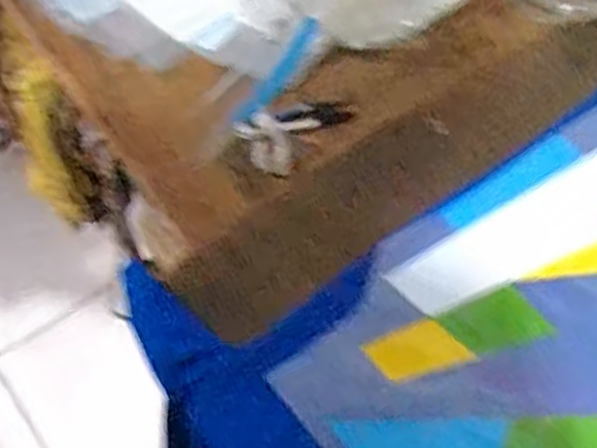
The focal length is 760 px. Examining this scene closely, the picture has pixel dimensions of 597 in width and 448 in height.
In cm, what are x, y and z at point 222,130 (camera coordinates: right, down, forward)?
(-8.1, -10.1, 82.1)

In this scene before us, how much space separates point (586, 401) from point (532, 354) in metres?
0.054

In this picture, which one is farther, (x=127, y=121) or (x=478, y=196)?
(x=127, y=121)

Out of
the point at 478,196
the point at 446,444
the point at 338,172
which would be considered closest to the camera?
the point at 446,444

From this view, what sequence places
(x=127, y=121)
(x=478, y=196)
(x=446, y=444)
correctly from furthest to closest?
(x=127, y=121), (x=478, y=196), (x=446, y=444)

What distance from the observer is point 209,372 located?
61.2 cm

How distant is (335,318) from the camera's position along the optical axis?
0.623 meters

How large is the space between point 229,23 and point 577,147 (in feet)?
1.324

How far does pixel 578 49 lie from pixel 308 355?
1.498 ft

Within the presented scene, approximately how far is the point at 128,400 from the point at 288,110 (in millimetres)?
920

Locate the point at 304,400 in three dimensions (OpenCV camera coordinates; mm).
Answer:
(5, 140, 605)

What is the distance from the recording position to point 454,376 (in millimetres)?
605

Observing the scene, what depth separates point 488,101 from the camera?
0.790 metres

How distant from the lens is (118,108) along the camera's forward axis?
0.836m

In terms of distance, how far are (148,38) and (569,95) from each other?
17.85 inches

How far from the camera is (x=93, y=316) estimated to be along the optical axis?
1.484 m

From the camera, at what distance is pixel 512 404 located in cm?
60.0

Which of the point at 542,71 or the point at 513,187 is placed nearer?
the point at 513,187

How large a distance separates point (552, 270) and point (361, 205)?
7.80 inches

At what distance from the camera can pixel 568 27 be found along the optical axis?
0.810m

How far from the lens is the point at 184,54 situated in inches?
32.50

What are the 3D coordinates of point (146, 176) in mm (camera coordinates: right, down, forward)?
(-164, -51, 831)
